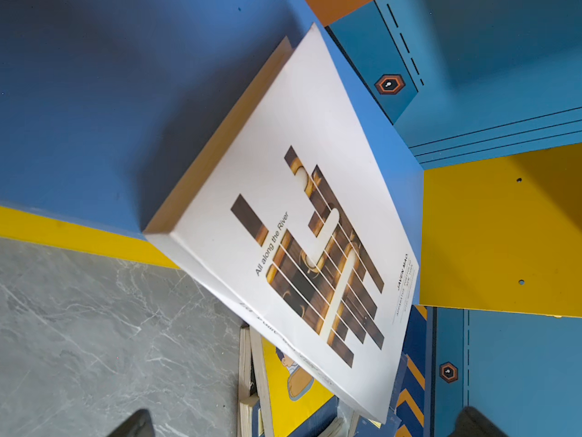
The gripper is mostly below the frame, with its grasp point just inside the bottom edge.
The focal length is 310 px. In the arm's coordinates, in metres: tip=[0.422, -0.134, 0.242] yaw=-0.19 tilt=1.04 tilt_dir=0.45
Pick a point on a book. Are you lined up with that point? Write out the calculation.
Book: at (276, 221)
Going straight down, the gripper lands at: (54, 340)
Gap right in the image ≈ 0.052 m
Gap up in the image ≈ 0.072 m
Image right, in the arm's axes = (cos(yaw), sin(yaw)) = (cos(-0.19), sin(-0.19)) = (0.982, -0.189)
Image up, in the arm's axes = (-sin(yaw), cos(yaw)) = (0.189, 0.982)
Move = gap right · image right + gap up · image up = 0.052 · (0.982, -0.189) + 0.072 · (0.189, 0.982) = (0.065, 0.061) m
Goal = tip + move = (0.422, -0.134) + (0.065, 0.061) = (0.487, -0.073) m
Distance to move = √(0.065² + 0.061²) = 0.089 m
Lined up (within 0.02 m)? 0.089 ≥ 0.02, so no
